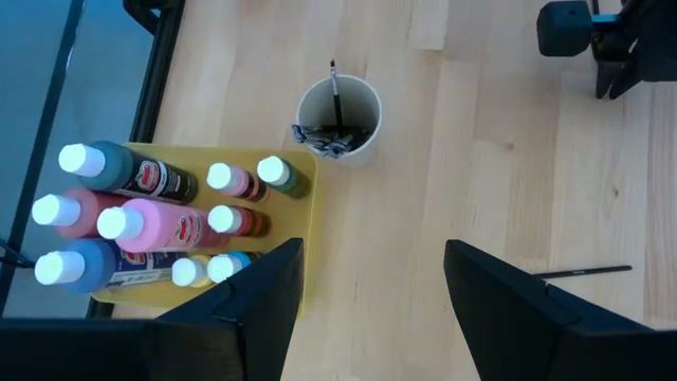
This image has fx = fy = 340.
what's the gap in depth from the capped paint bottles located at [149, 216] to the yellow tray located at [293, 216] 0.125 metres
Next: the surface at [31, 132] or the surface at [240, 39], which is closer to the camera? the surface at [240, 39]
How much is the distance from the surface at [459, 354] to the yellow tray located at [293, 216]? 0.249 metres
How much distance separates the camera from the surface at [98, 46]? 1.579 metres
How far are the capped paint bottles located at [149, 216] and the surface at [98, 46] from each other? 1.744 metres
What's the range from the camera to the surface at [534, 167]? 0.398 metres
